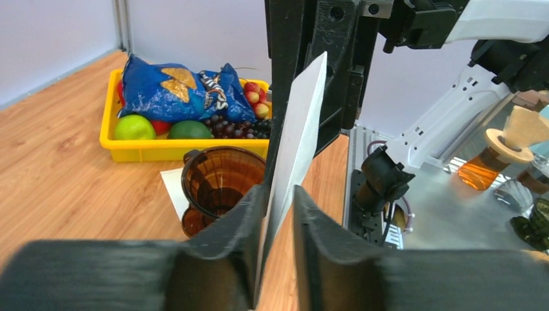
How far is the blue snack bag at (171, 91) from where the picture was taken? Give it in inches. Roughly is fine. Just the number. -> 21
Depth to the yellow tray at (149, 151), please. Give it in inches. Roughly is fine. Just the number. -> 20
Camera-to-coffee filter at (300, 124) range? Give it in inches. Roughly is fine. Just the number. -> 5
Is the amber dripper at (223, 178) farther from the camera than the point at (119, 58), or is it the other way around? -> point at (119, 58)
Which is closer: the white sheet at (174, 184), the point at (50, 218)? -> point at (50, 218)
